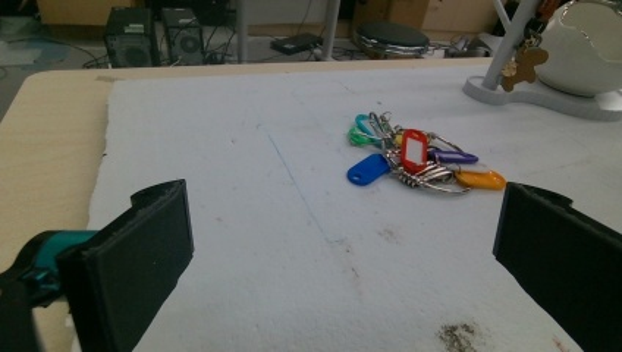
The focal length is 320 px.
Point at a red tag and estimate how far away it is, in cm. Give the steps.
Pixel: (412, 137)
Endpoints: (401, 150), (426, 152)
Apparent size = sqrt((426 - 401)**2 + (152 - 150)**2) = 25 px
Physical size ~ 2.2 cm
Distance = focal length * physical size / apparent size = 320 * 2.2 / 25 = 28.2 cm
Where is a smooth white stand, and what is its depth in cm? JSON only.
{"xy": [597, 107], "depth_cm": 40.8}
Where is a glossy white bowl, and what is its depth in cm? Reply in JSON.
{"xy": [581, 35], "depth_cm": 38.2}
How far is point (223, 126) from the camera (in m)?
0.294
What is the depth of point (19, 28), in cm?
199.0
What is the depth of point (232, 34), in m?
2.289
